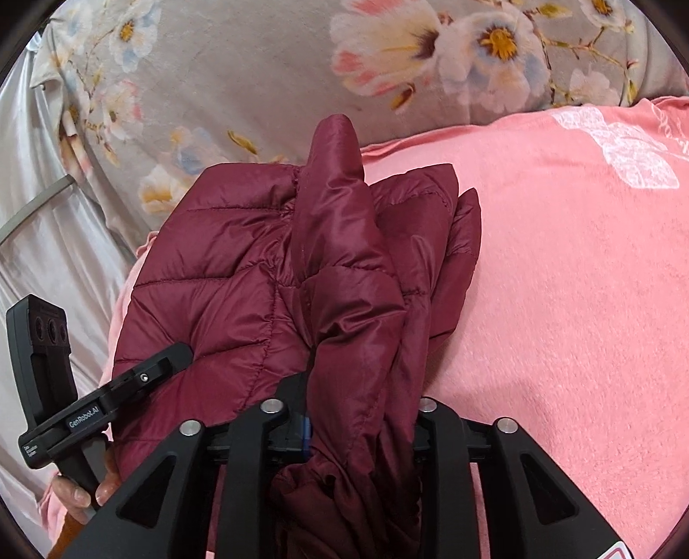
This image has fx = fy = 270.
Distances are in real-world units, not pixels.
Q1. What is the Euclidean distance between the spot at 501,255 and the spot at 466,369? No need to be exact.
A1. 4 in

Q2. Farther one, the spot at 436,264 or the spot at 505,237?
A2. the spot at 505,237

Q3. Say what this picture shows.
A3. A black gripper is holding a bunched-up maroon puffer jacket in front of a pink fabric surface.

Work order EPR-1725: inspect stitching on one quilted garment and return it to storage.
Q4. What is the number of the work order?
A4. The work order number is EPR-1725.

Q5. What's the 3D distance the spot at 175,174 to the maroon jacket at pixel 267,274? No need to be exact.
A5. 21 in

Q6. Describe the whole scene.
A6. A quilted maroon jacket hangs bunched up in the jaws of a black gripper, with a pink cloth surface behind it. Fabric printed with large flowers runs across the top, and pale shiny cloth is at the left. A hand and another black device marked GenRobot.AI are visible at the lower left.

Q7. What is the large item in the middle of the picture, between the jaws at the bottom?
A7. A maroon puffer jacket

